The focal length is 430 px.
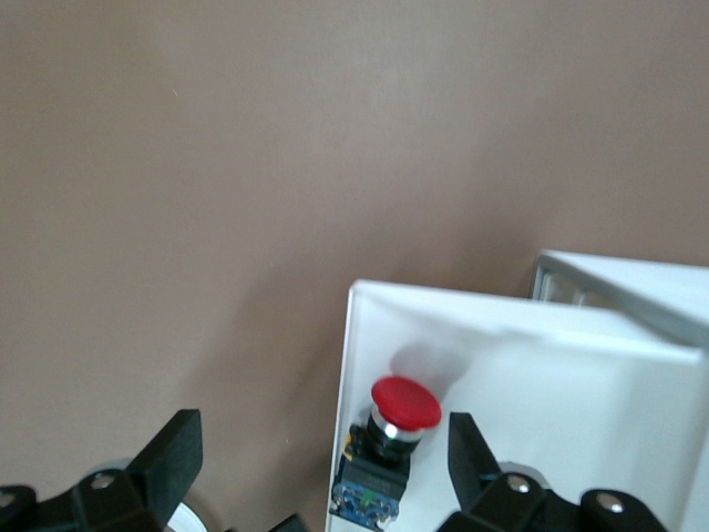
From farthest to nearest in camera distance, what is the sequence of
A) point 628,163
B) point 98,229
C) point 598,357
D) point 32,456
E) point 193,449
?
point 32,456, point 98,229, point 628,163, point 598,357, point 193,449

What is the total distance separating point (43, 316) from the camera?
417 mm

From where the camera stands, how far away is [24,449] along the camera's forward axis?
17.82 inches

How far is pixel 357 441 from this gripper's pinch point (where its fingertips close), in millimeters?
76

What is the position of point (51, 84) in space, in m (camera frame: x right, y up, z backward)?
(-0.265, 0.159, -0.368)

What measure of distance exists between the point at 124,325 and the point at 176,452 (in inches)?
12.99

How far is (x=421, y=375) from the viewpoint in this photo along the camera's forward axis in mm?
225

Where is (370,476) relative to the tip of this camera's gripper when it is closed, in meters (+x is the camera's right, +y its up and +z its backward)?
(0.018, -0.049, -0.060)

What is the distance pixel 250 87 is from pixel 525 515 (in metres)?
0.355

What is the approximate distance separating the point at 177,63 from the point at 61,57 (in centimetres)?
10.3

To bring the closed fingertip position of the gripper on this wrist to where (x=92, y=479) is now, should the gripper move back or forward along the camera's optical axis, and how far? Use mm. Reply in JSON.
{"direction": "back", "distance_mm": 59}

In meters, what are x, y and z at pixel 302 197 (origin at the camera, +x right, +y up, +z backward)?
(-0.047, 0.060, -0.371)

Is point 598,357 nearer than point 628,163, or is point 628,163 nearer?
point 598,357

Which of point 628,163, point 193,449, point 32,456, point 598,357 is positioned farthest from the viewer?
point 32,456

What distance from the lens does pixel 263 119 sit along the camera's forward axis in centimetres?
36.0

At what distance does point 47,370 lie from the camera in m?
0.430

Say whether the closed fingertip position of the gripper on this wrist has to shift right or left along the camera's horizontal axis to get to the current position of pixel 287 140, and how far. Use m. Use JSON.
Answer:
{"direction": "left", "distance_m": 0.048}

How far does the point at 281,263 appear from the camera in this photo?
0.385m

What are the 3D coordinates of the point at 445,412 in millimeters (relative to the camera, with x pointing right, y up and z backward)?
(47, -77, -228)

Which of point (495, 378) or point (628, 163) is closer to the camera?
point (495, 378)

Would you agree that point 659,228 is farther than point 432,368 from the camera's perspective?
Yes

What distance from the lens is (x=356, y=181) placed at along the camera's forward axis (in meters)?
0.364

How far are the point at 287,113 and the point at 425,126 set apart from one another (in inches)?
4.55

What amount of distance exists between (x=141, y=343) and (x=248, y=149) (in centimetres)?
21.5

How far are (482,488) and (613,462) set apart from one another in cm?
14.6

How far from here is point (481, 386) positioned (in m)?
0.218

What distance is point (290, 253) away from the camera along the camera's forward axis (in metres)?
0.382
